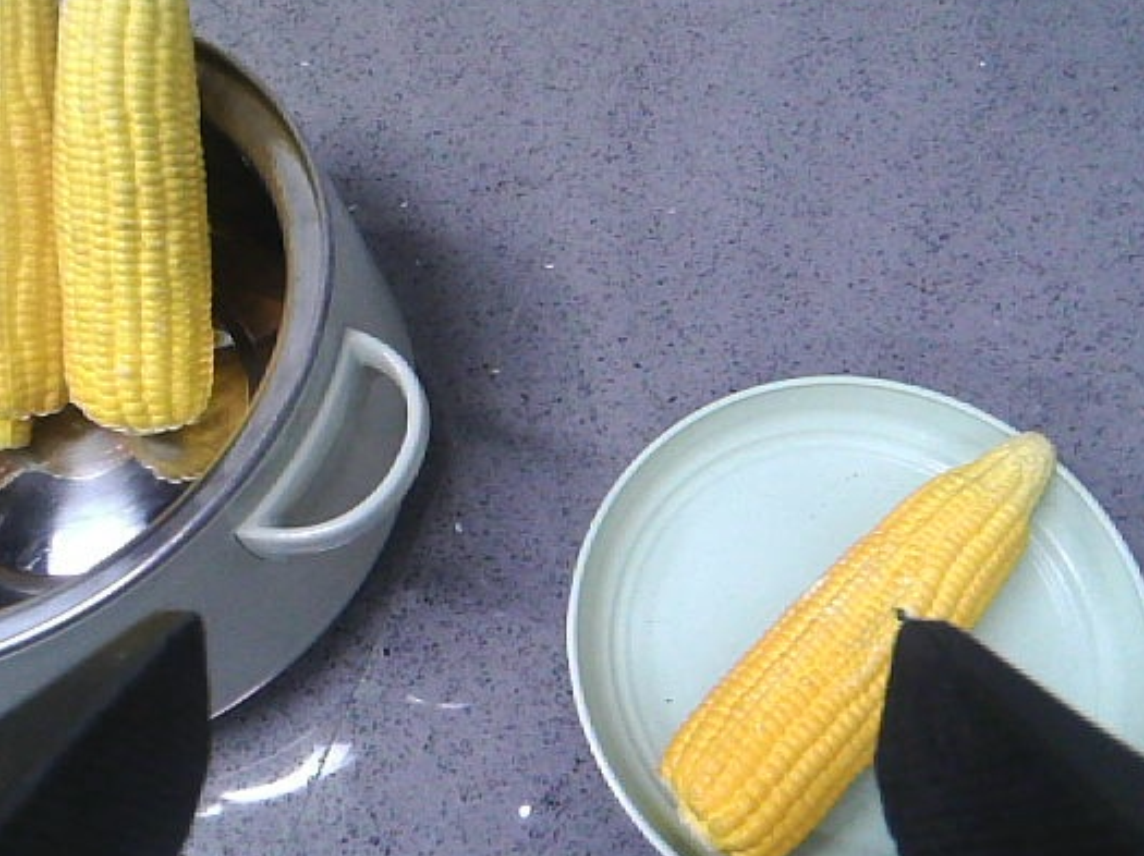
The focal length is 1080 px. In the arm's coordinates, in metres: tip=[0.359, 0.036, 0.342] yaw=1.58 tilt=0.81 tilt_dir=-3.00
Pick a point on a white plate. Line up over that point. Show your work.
White plate: at (733, 512)
Where the gripper would land: (641, 854)
Error right in the image ≈ 0.037 m
Error up in the image ≈ 0.120 m
Image right, in the arm's axes = (cos(yaw), sin(yaw)) = (cos(1.58), sin(1.58)) = (-0.009, 1.000)
Image up, in the arm's axes = (-sin(yaw), cos(yaw)) = (-1.000, -0.009)
Move = error right × image right + error up × image up = 0.037 × (-0.009, 1.000) + 0.120 × (-1.000, -0.009) = (-0.120, 0.036) m
New position = tip + move = (0.359, 0.036) + (-0.120, 0.036) = (0.239, 0.072) m
Length of the move = √((-0.120)² + 0.036²) = 0.125 m
Lined up already (within 0.02 m)? 0.125 ≥ 0.02, so no
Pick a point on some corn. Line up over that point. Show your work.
Corn: at (776, 743)
Where the gripper would land: (641, 854)
Error right in the image ≈ 0.043 m
Error up in the image ≈ 0.029 m
Image right, in the arm's axes = (cos(yaw), sin(yaw)) = (cos(1.58), sin(1.58)) = (-0.009, 1.000)
Image up, in the arm's axes = (-sin(yaw), cos(yaw)) = (-1.000, -0.009)
Move = error right × image right + error up × image up = 0.043 × (-0.009, 1.000) + 0.029 × (-1.000, -0.009) = (-0.029, 0.043) m
New position = tip + move = (0.359, 0.036) + (-0.029, 0.043) = (0.330, 0.079) m
Length of the move = √((-0.029)² + 0.043²) = 0.052 m
Lined up already (within 0.02 m)? 0.052 ≥ 0.02, so no
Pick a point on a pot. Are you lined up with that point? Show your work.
Pot: at (11, 563)
Where the gripper would land: (641, 854)
Error right in the image ≈ -0.230 m
Error up in the image ≈ 0.097 m
Image right, in the arm's axes = (cos(yaw), sin(yaw)) = (cos(1.58), sin(1.58)) = (-0.009, 1.000)
Image up, in the arm's axes = (-sin(yaw), cos(yaw)) = (-1.000, -0.009)
Move = error right × image right + error up × image up = -0.230 × (-0.009, 1.000) + 0.097 × (-1.000, -0.009) = (-0.095, -0.231) m
New position = tip + move = (0.359, 0.036) + (-0.095, -0.231) = (0.264, -0.195) m
Length of the move = √((-0.095)² + (-0.231)²) = 0.250 m
Lined up (within 0.02 m)? 0.250 ≥ 0.02, so no
